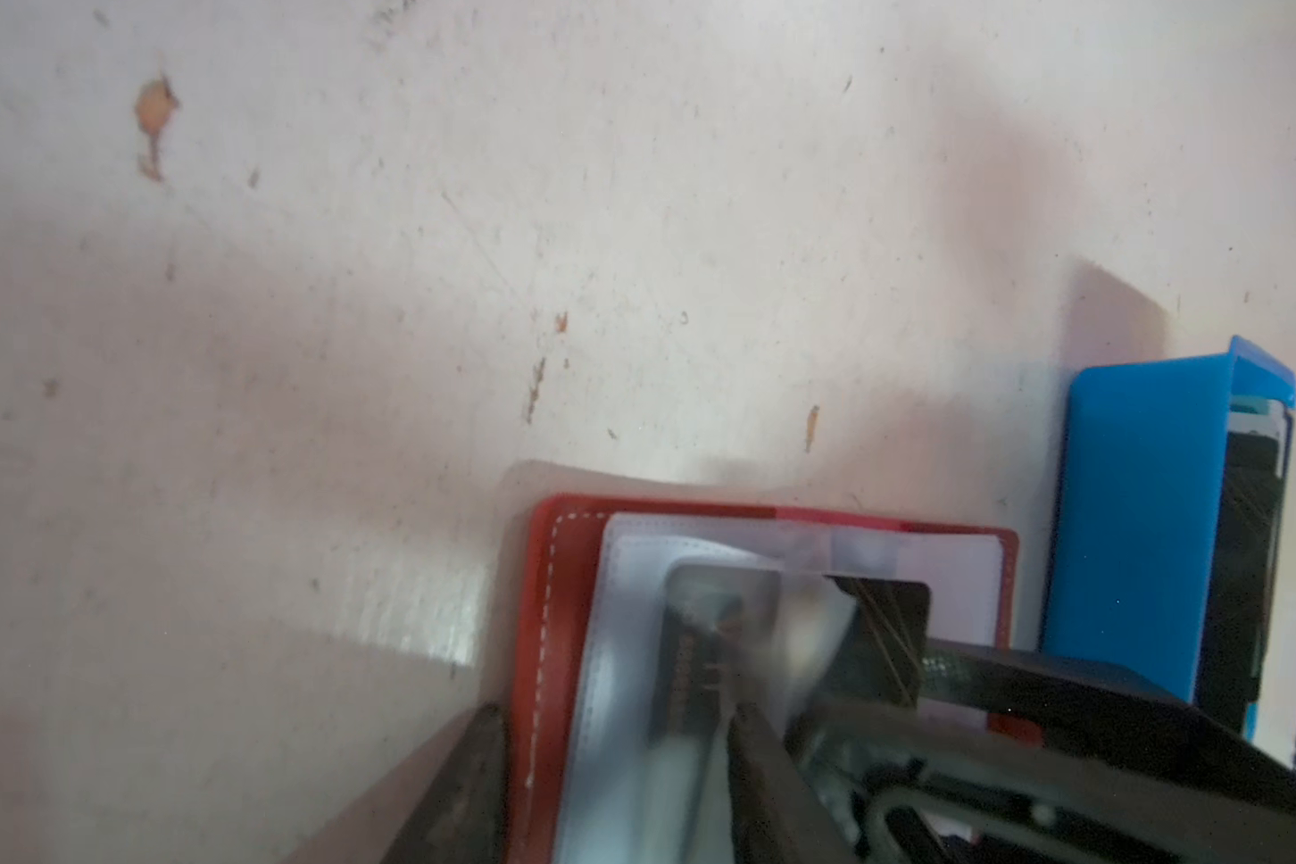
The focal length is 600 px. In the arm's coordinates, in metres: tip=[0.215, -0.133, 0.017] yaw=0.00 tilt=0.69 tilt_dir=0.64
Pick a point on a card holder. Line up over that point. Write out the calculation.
Card holder: at (560, 619)
Where the gripper would land: (599, 736)
Offset right in the image ≈ -0.005 m
Offset up in the image ≈ 0.018 m
Image right, in the arm's axes = (cos(yaw), sin(yaw)) = (cos(0.00), sin(0.00)) = (1.000, 0.000)
Image up, in the arm's axes = (-sin(yaw), cos(yaw)) = (0.000, 1.000)
Move = offset right × image right + offset up × image up = -0.005 × (1.000, 0.000) + 0.018 × (0.000, 1.000) = (-0.005, 0.018) m
New position = tip + move = (0.215, -0.133) + (-0.005, 0.018) = (0.210, -0.115) m
Distance to move = √((-0.005)² + 0.018²) = 0.019 m
Lined up before the move (within 0.02 m)? 0.019 < 0.02, so yes
